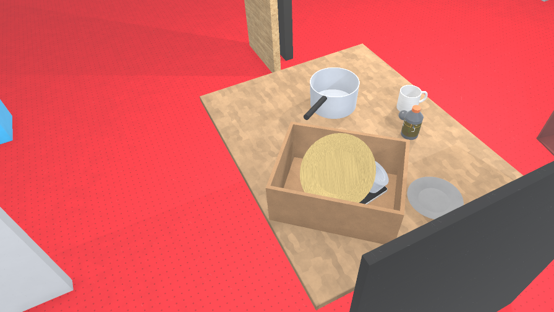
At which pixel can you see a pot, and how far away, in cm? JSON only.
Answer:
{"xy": [333, 87], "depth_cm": 171.9}

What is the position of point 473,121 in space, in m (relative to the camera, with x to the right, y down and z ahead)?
(1.229, -0.214, 2.425)

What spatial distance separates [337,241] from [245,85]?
0.888 meters

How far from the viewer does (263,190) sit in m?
1.366

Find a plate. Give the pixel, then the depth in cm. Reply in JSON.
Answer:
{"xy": [338, 168], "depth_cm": 124.4}

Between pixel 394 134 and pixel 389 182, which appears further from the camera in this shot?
pixel 394 134

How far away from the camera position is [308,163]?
1.283 meters

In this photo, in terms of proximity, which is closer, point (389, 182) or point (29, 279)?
point (389, 182)

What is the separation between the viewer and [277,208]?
1.222m

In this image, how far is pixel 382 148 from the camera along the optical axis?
4.294 ft

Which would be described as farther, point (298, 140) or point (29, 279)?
point (29, 279)

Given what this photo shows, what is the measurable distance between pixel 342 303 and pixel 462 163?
0.785 meters

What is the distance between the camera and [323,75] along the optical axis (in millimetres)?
1666

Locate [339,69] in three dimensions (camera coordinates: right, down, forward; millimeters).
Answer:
(263, -368, 1646)

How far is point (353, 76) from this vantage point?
162.1cm

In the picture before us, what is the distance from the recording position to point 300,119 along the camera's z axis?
1.610 metres

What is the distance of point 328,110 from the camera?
1571 mm

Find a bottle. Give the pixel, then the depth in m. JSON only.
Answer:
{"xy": [412, 123], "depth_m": 1.438}

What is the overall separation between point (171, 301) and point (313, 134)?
102.0 centimetres

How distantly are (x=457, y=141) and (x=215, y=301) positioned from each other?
121.7cm
